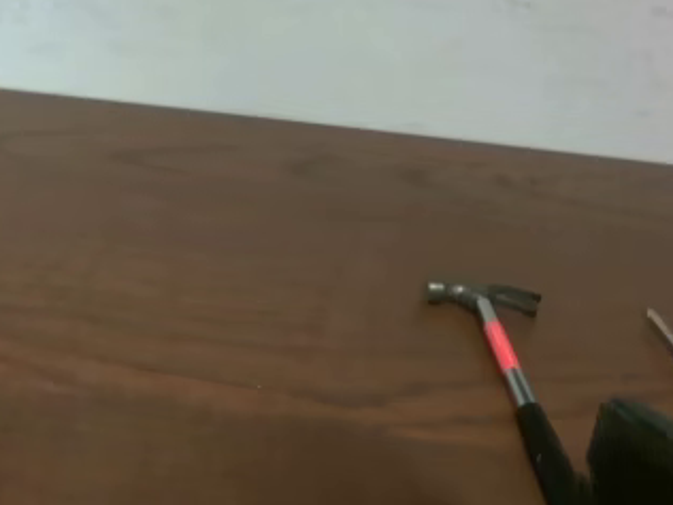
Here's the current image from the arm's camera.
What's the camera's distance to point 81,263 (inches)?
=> 15.7 inches
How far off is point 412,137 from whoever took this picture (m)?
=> 0.617 meters
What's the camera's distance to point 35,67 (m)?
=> 0.577 meters
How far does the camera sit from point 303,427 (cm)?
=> 32.6 centimeters
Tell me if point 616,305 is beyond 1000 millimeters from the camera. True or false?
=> False
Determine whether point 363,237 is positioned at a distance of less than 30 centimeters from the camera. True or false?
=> False
